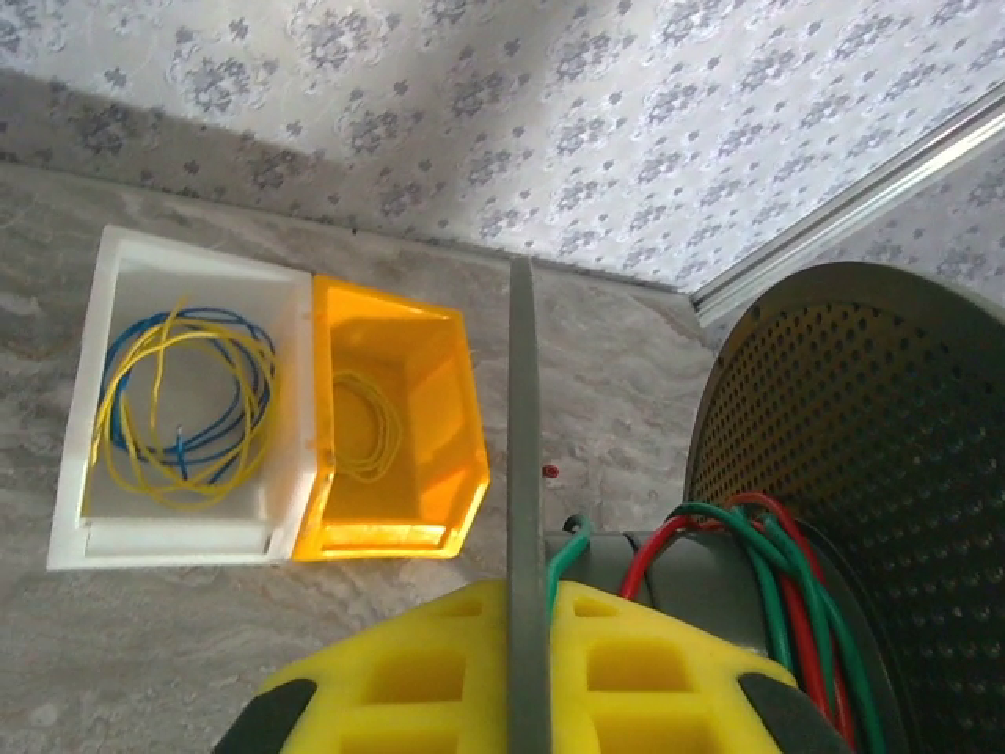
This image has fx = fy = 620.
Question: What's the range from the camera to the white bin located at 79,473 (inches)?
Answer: 11.5 inches

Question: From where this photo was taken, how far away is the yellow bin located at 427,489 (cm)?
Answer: 47.1 centimeters

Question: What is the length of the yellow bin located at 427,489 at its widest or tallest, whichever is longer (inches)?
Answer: 7.2 inches

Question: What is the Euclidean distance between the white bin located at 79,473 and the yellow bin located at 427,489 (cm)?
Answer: 23.3 centimeters

